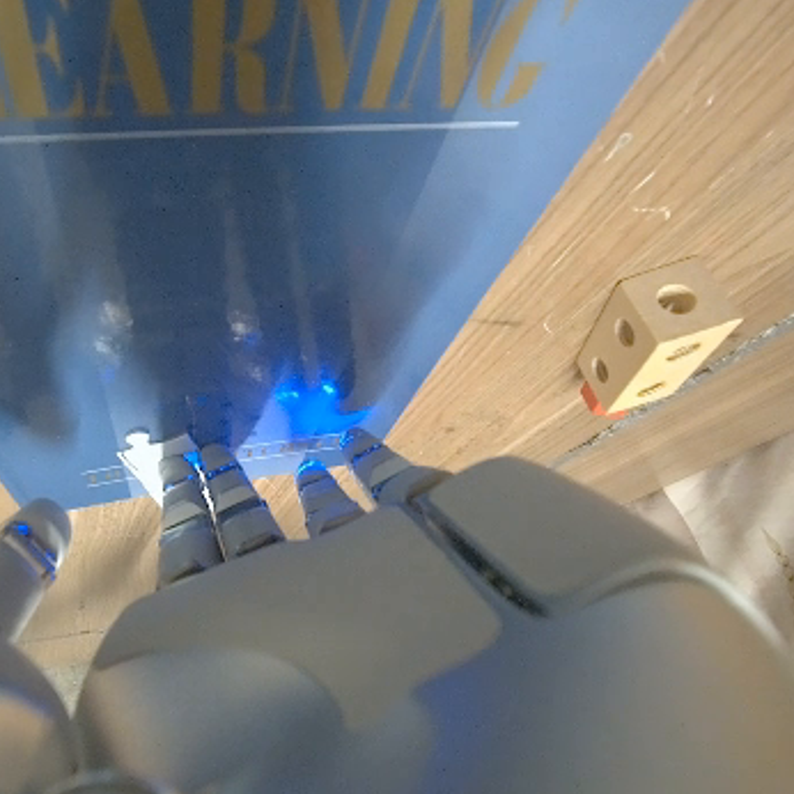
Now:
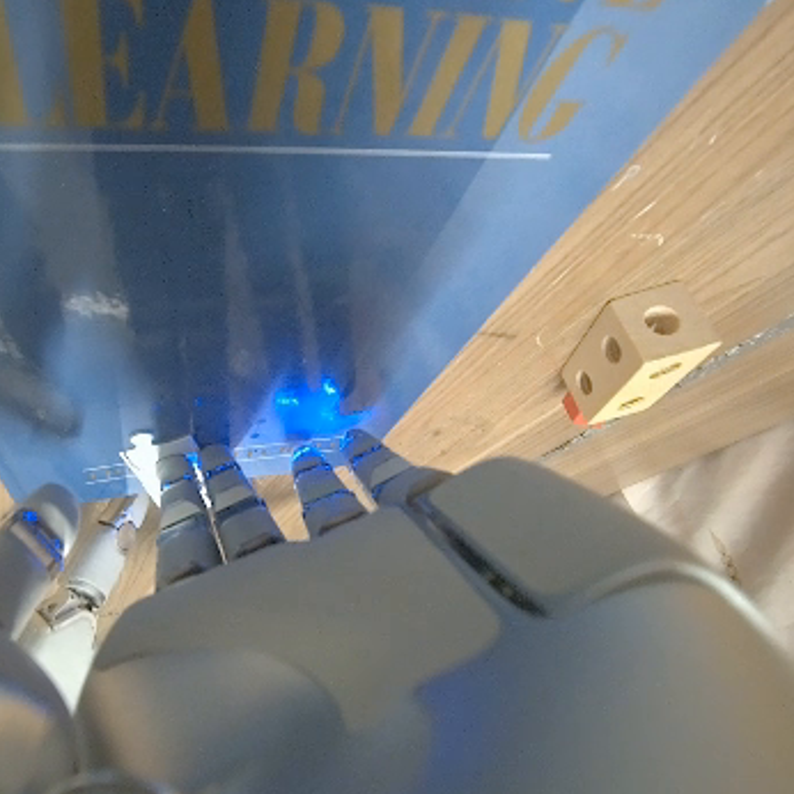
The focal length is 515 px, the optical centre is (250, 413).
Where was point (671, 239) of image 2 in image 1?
[679, 212]
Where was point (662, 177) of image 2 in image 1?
[660, 145]
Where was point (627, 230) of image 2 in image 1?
[629, 204]
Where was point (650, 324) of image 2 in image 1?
[665, 304]
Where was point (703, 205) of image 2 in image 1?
[711, 173]
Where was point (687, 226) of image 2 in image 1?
[695, 196]
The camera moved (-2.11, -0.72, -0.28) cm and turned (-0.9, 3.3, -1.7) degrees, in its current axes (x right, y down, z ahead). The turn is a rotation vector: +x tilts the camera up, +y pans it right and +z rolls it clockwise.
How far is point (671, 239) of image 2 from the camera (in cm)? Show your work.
Same point in image 1: (679, 212)
Lens distortion: small, but non-square pixels can throw off triangulation
Depth by eye: about 30.2 cm
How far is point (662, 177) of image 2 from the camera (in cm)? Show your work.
Same point in image 1: (660, 145)
Lens distortion: small, but non-square pixels can throw off triangulation
Depth by eye: about 25.4 cm
